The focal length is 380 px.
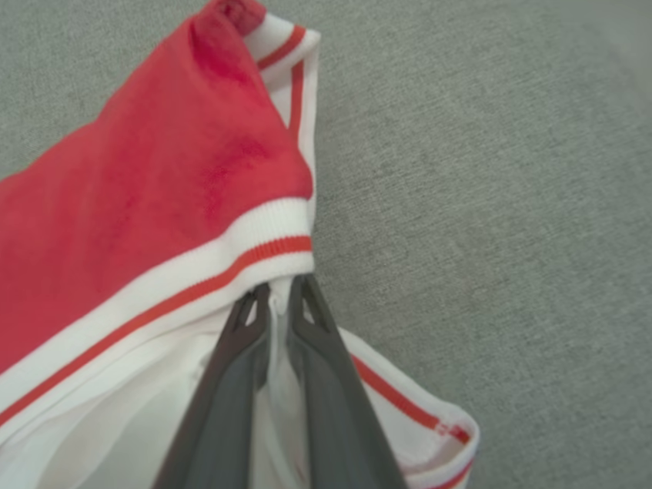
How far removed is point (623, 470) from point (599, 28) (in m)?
0.156

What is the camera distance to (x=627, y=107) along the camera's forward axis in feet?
0.493

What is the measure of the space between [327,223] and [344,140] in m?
0.032

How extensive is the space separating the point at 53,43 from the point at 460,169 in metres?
0.183

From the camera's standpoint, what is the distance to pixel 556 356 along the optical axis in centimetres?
13.0

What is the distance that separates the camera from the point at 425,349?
0.129 m

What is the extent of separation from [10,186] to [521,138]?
19.4cm

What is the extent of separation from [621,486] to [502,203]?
0.305 ft

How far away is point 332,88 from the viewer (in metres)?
0.147

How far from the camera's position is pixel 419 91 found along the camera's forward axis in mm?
148

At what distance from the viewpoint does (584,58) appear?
0.505 ft

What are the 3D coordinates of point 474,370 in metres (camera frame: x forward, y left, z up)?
(0.128, -0.046, -0.040)

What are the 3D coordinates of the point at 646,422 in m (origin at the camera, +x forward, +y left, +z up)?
(0.127, -0.098, -0.054)

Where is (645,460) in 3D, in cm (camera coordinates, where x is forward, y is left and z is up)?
(12.5, -9.6, -6.5)

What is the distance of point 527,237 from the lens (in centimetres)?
13.7

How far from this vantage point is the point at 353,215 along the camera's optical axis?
0.136 meters

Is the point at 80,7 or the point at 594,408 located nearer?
the point at 594,408

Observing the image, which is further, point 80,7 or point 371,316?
point 80,7

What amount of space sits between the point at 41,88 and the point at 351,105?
13.4cm

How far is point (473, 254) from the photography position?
135 millimetres
